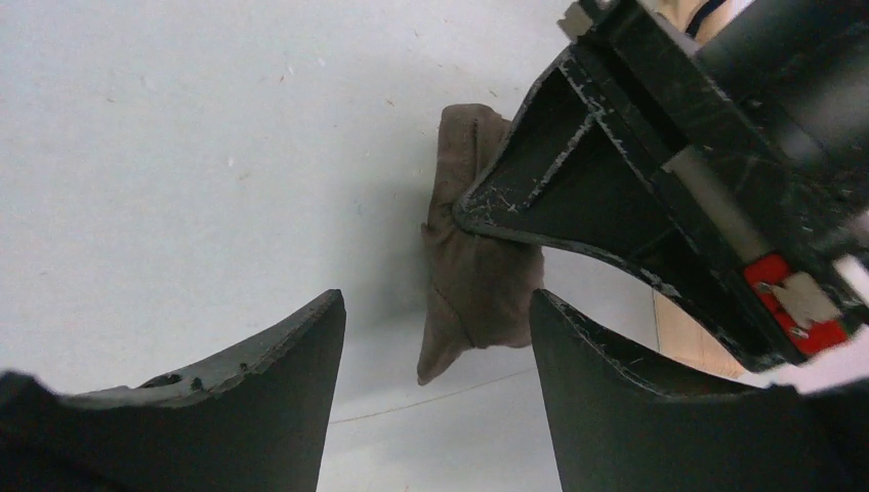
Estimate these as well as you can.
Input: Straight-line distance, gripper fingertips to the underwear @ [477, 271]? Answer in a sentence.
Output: The distance separating the underwear @ [477, 271] from the fingertips is 2.8 cm.
